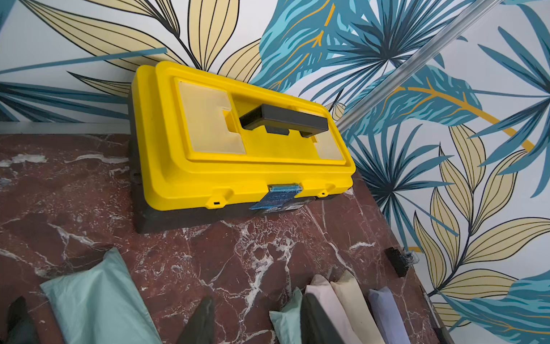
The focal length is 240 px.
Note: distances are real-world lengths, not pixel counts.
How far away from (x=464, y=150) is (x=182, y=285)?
2.507 ft

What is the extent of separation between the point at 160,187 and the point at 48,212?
0.19 m

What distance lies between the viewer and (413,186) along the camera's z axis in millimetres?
790

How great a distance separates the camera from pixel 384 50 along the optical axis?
0.65 m

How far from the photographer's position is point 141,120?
0.831 ft

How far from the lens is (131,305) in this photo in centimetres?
28.3

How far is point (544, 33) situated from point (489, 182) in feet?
1.09

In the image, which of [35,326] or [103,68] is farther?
[103,68]

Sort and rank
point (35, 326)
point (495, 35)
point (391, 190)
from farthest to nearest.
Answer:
1. point (391, 190)
2. point (495, 35)
3. point (35, 326)

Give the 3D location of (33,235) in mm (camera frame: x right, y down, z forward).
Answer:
(-288, 71, 270)

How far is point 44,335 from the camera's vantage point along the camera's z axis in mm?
244

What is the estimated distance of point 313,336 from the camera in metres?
0.08

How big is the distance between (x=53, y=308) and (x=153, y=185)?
17.9cm

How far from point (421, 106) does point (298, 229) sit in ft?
1.75

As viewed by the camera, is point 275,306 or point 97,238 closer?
point 97,238

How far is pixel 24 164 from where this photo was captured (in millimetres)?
292

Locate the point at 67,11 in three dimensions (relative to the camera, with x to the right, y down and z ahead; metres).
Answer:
(-0.231, -0.168, 0.249)

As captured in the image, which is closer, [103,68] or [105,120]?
[103,68]

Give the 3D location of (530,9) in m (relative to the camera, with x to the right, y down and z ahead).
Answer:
(0.586, -0.351, 0.593)

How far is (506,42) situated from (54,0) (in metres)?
0.89

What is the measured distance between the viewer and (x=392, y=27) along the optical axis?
577 mm

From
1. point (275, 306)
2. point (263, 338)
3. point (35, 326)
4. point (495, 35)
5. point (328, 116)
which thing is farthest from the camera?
point (495, 35)

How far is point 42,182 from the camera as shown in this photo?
29.5 cm
